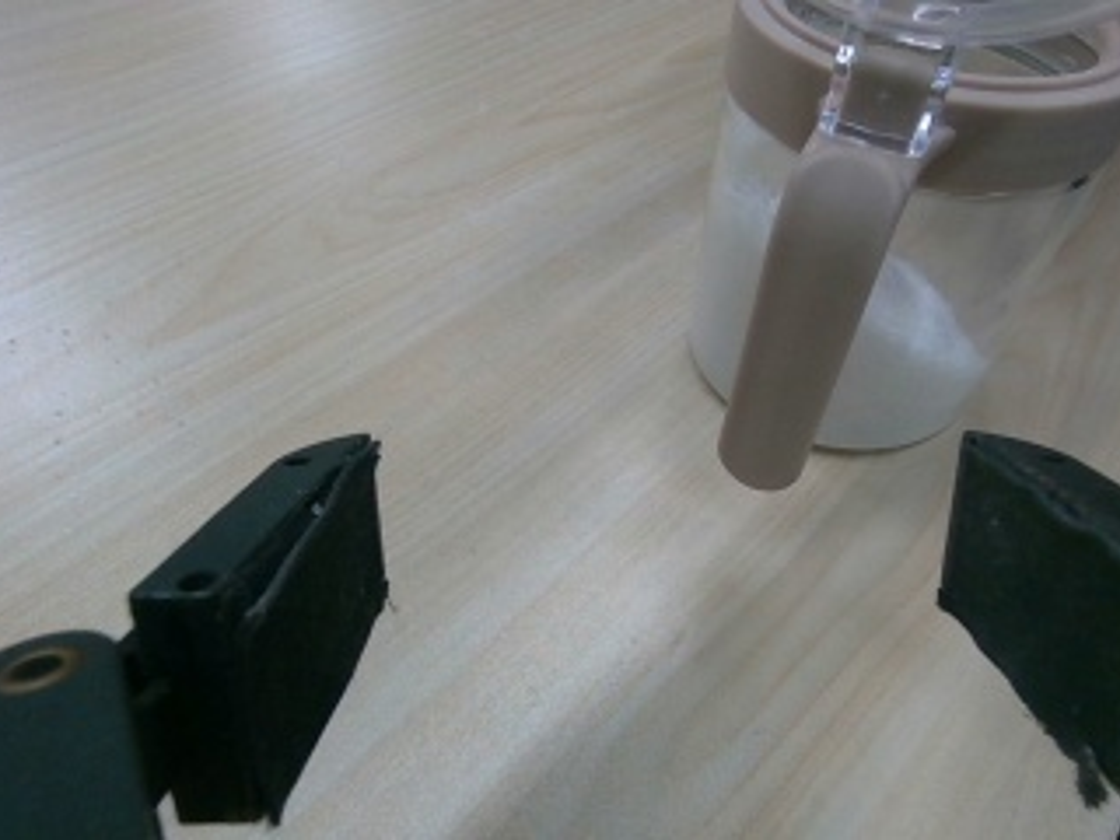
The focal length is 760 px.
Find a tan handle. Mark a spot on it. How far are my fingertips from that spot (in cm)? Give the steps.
Where the fingertips would meet: at (670, 470), depth ≈ 11.4 cm
Tan handle: at (848, 183), depth ≈ 11.2 cm
Ahead = object depth - fingertip depth = 11.2 - 11.4 = -0.2 cm
Right of the fingertips ≈ 2.6 cm
Down from the fingertips ≈ -4.3 cm
Distance = √(ahead² + right² + down²) = √((-0.2)² + 2.6² + (-4.3)²) = 5.0 cm
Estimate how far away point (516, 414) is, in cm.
19.5
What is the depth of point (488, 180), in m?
0.267
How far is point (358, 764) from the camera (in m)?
0.138
